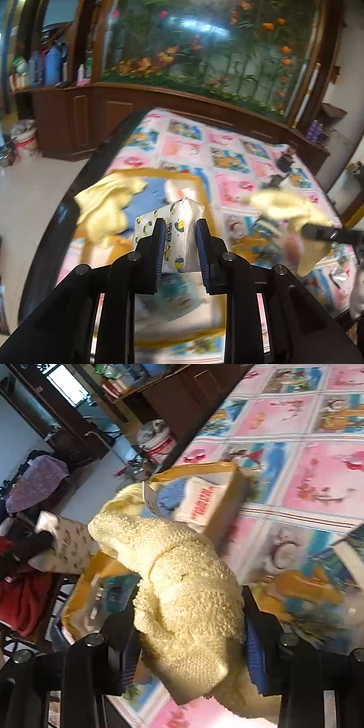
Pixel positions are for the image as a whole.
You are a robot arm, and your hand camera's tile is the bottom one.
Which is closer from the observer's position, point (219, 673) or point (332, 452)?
point (219, 673)

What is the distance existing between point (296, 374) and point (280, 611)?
51.7 cm

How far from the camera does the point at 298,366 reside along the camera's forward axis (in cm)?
44.0

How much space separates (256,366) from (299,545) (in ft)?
1.772

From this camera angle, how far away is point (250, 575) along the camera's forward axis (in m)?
0.259

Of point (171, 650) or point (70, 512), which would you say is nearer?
point (171, 650)

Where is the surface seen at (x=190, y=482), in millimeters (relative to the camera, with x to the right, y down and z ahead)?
(11, -89, 346)

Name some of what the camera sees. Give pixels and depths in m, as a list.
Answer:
- bench (45, 614): 1.045 m

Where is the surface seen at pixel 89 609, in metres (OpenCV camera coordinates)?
(-0.117, 0.081, 0.299)

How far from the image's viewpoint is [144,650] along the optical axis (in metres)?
0.091

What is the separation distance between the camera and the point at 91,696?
0.055 metres

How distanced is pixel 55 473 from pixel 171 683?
380.0 centimetres

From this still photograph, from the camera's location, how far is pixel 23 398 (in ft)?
11.179

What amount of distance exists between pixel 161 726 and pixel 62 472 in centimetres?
375.0

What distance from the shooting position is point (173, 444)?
1.951 meters

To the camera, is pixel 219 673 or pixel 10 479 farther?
pixel 10 479

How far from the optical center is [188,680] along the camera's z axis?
81 millimetres

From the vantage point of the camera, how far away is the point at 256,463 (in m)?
0.350
